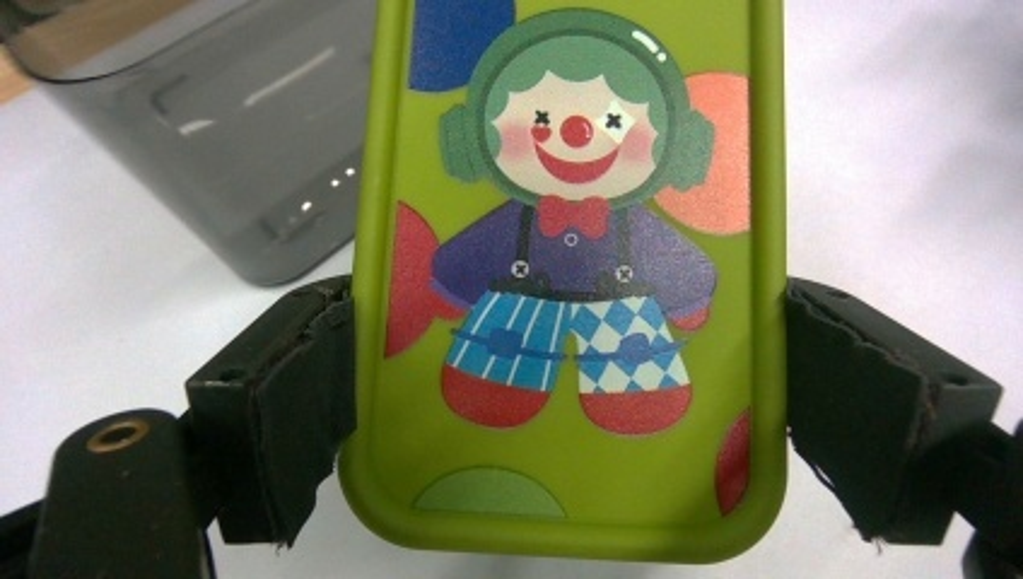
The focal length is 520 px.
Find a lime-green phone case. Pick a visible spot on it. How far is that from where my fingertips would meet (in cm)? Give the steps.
Where the fingertips would meet: at (559, 320), depth ~ 11.2 cm
Lime-green phone case: at (570, 242), depth ~ 8.8 cm
Forward = object depth - fingertip depth = 8.8 - 11.2 = -2.4 cm
Right of the fingertips ~ 0.0 cm
Down from the fingertips ~ -1.5 cm
Straight-line distance = sqrt(forward**2 + right**2 + down**2) = sqrt((-2.4)**2 + 0.0**2 + (-1.5)**2) = 2.8 cm
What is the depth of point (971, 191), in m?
0.209
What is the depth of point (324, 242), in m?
0.194
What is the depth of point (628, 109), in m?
0.089
